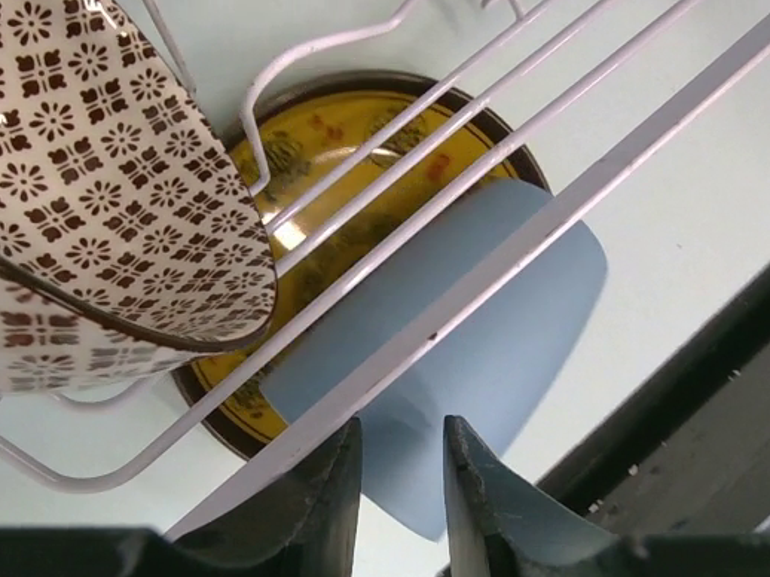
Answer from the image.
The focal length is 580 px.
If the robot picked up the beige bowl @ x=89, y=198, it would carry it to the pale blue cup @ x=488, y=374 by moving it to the right in the frame.
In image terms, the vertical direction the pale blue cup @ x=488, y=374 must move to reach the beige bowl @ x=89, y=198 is up.
